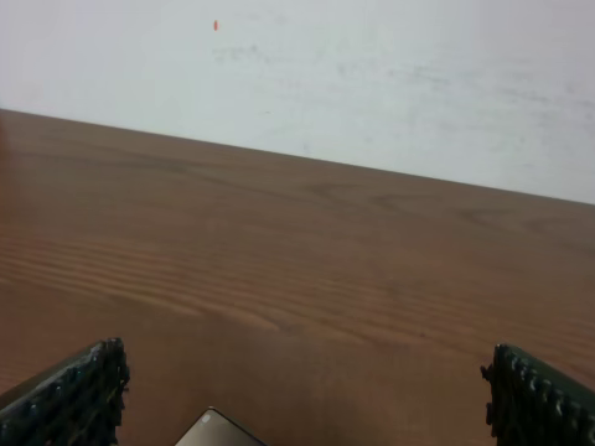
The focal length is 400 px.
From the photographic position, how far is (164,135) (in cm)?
62.6

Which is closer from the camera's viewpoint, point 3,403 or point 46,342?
point 3,403

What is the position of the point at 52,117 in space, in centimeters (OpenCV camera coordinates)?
(-37.5, -16.3, 63.3)

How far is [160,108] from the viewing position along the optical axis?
2.000 feet

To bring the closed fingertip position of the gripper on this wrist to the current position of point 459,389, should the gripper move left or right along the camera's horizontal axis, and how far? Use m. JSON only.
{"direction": "right", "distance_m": 0.115}

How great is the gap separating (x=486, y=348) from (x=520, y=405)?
0.905ft

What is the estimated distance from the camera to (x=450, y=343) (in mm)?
325

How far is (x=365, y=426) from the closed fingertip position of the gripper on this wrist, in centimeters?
19.4

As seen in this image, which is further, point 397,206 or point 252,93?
point 252,93

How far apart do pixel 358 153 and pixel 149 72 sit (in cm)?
32.4

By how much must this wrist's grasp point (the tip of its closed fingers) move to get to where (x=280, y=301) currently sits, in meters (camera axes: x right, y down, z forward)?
(-0.018, 0.033, 0.251)

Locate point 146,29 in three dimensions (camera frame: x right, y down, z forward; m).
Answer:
(-0.204, -0.264, 0.556)

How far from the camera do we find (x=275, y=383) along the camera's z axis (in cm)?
27.8

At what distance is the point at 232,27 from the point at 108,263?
35.5cm

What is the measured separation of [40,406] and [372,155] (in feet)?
1.87

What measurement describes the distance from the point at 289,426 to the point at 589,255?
0.43 meters

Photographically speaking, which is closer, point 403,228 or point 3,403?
point 3,403

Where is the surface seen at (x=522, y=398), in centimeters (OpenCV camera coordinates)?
(4.6, 3.6, 7.9)

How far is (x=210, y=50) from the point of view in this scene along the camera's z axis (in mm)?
559

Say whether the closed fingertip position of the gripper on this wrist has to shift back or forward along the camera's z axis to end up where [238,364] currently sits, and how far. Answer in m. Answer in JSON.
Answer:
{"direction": "forward", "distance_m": 0.193}

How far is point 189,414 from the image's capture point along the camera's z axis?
25.4 centimetres

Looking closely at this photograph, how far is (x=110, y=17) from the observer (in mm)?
556

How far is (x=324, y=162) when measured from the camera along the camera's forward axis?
0.61 metres

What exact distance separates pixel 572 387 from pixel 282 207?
0.42 m

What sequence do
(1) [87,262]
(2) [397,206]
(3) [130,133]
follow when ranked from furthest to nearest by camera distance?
(3) [130,133] > (2) [397,206] > (1) [87,262]

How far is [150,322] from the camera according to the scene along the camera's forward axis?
1.024 ft

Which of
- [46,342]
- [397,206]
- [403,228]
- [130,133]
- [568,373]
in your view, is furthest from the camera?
[130,133]
